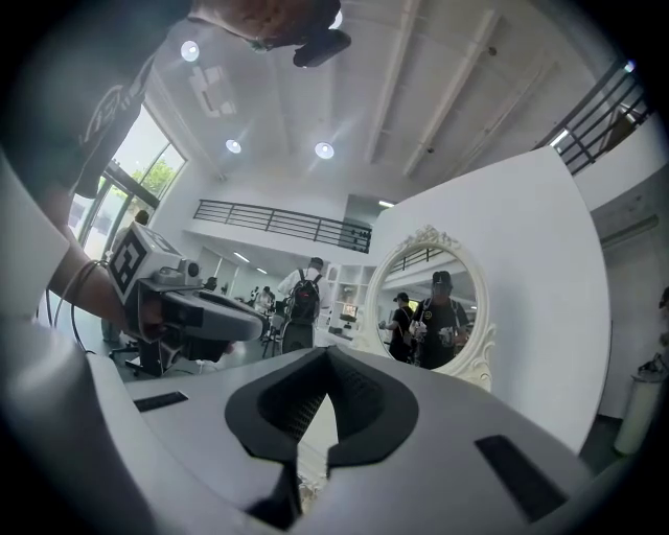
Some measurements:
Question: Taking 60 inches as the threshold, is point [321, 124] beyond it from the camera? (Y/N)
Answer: Y.

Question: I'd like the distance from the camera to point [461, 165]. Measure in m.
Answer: Depth: 3.664 meters.

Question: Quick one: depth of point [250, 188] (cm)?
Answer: About 469.1 centimeters.

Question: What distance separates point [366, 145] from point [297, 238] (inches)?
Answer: approx 139.1 inches

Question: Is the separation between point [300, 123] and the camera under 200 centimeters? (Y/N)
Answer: N.

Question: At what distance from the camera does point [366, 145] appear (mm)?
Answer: 4009 millimeters or so.

